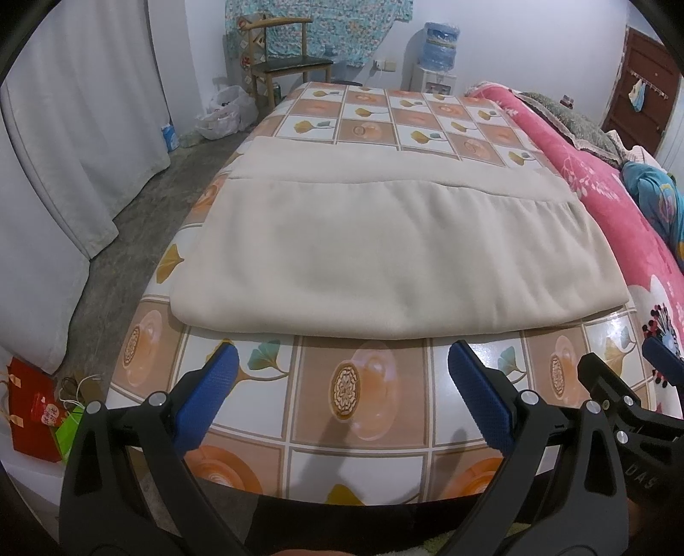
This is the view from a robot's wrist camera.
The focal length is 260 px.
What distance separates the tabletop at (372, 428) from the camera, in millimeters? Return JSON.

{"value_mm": 157}

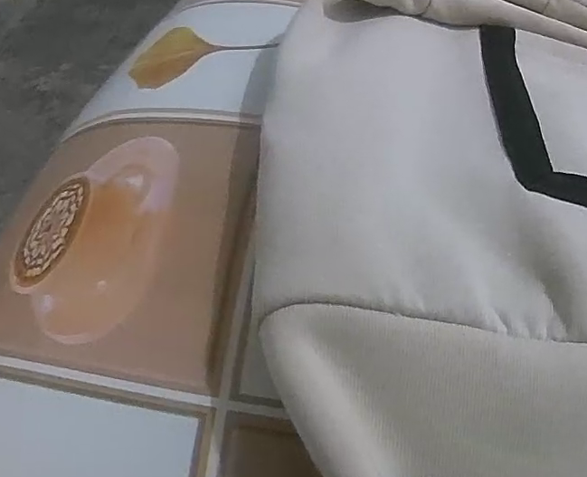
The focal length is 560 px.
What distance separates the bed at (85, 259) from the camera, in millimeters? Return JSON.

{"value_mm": 153}

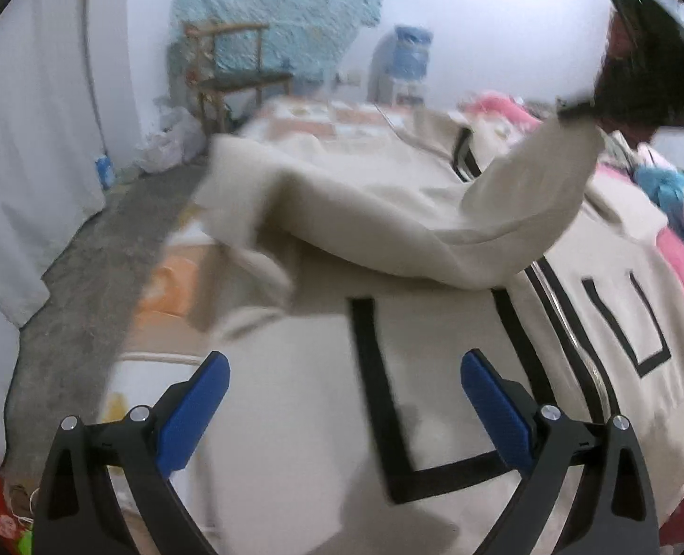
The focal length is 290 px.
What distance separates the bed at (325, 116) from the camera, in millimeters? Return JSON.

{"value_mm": 473}

